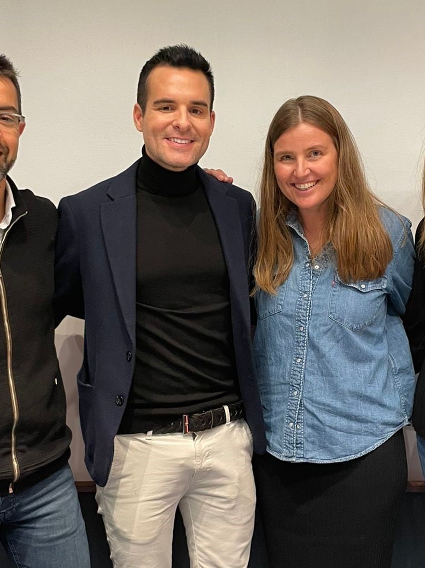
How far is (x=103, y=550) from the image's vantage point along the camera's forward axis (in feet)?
7.53

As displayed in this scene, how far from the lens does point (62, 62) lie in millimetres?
2227

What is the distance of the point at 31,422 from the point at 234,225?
2.34 feet

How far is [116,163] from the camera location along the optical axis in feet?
7.38

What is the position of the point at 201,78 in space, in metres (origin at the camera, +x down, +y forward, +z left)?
(-0.51, 1.87, 0.03)

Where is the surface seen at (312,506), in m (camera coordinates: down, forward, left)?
(0.60, 1.97, -0.27)

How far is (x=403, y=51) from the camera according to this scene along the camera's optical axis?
2202 millimetres

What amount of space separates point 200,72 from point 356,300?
70 centimetres

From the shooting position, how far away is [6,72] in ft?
5.80

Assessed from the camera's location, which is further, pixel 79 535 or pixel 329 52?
pixel 329 52

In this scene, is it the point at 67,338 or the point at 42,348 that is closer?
the point at 42,348

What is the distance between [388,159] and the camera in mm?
2228

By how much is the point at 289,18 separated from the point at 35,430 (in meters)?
1.37

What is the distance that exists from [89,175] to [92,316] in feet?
1.85

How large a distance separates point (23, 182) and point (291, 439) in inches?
43.7

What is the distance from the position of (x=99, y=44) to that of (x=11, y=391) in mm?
1088

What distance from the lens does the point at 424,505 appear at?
7.39 ft

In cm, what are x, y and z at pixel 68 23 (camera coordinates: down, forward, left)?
(-76, 222, 42)

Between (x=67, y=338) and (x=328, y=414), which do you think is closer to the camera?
(x=328, y=414)

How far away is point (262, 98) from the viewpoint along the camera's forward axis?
2.22 m

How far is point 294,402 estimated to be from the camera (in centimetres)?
192
